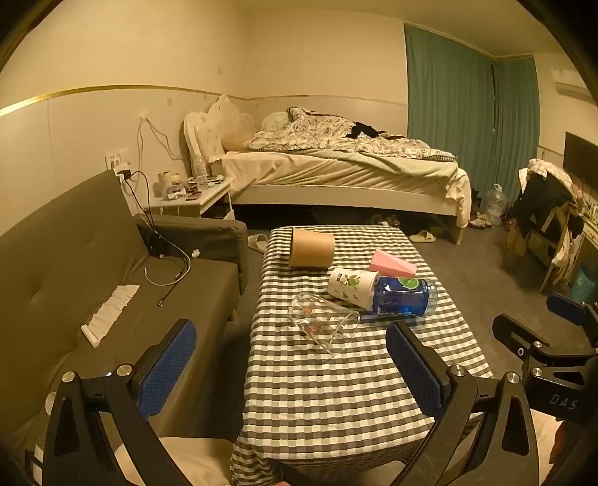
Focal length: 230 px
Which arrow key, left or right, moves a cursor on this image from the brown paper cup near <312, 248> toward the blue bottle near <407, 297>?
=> Right
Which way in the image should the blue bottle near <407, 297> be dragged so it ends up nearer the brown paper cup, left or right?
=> Left
